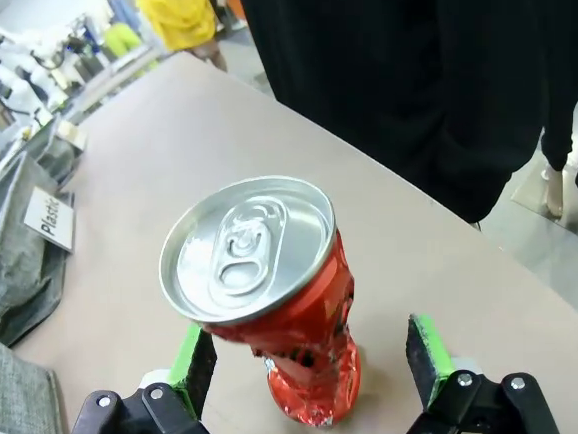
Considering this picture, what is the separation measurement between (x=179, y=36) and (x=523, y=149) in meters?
2.45

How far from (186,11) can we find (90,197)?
7.038 feet

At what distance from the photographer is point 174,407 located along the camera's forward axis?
0.09 meters

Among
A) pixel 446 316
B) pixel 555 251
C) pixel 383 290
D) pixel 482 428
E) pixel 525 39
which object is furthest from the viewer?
pixel 555 251

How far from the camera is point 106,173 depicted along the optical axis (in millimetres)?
525

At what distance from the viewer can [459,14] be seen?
10.81 inches

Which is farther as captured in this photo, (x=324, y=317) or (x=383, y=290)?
(x=383, y=290)

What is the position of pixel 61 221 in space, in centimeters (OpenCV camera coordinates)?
(-30.7, 0.4, 42.3)

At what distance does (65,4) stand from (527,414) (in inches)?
245.14

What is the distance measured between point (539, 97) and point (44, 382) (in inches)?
21.58

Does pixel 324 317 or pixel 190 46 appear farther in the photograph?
pixel 190 46

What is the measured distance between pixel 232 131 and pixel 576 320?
39.4cm

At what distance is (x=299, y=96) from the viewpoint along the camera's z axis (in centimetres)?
47.9

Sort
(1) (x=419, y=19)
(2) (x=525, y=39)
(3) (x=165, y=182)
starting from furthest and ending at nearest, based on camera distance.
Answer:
(3) (x=165, y=182), (1) (x=419, y=19), (2) (x=525, y=39)

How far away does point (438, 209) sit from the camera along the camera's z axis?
0.762 ft

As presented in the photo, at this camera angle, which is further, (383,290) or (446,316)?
(383,290)

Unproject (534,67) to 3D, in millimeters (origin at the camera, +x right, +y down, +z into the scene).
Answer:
(244, -153, 282)

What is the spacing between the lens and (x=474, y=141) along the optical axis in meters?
0.36

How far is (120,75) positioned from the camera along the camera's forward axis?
2.09 meters

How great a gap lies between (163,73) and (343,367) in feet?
2.87

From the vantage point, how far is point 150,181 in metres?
0.43

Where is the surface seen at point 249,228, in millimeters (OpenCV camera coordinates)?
(-11, 3, 100)

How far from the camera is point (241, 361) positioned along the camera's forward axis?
0.21m
